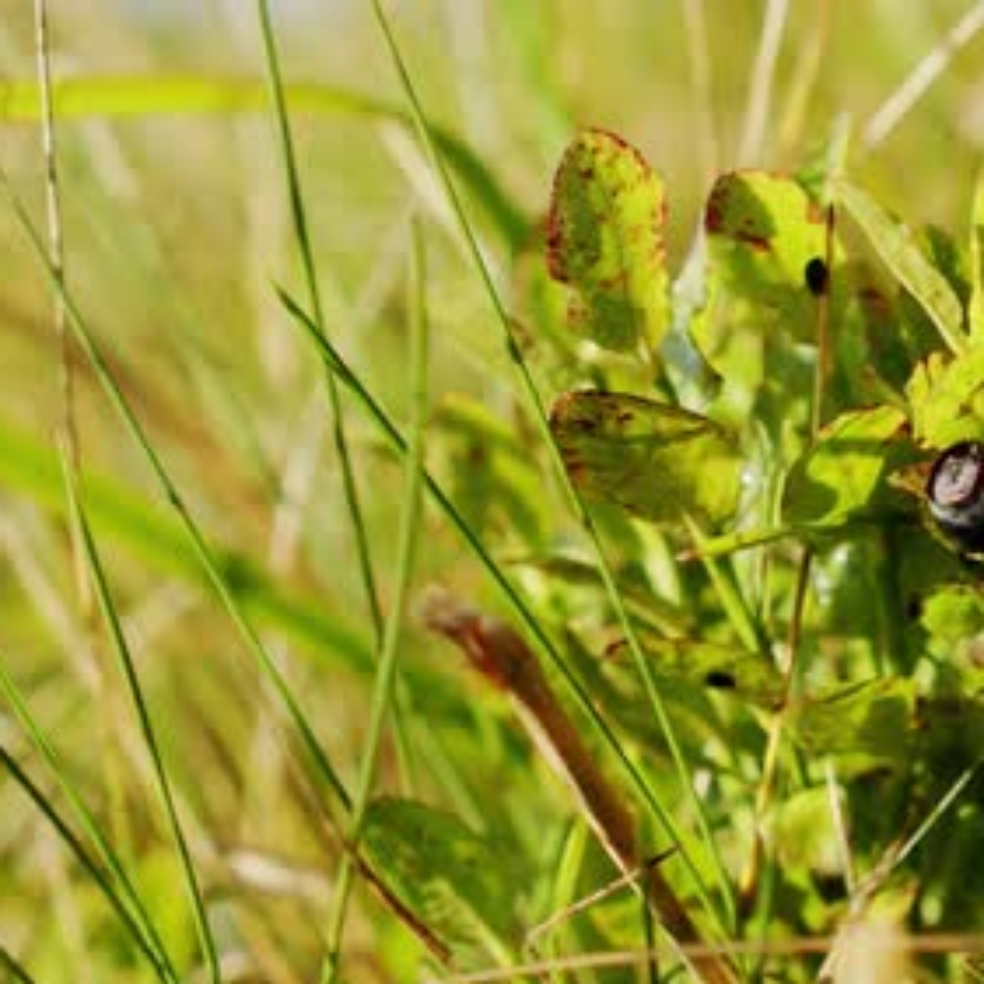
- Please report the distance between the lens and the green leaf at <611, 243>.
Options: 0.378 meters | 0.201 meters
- 0.201 meters
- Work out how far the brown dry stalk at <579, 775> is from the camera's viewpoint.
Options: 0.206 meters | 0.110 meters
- 0.206 meters
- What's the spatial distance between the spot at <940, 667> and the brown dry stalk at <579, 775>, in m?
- 0.024 meters
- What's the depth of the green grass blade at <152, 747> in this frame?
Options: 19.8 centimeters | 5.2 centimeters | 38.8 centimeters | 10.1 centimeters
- 19.8 centimeters
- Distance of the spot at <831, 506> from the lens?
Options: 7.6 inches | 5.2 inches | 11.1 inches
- 7.6 inches
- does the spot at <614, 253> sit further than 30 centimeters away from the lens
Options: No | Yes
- No
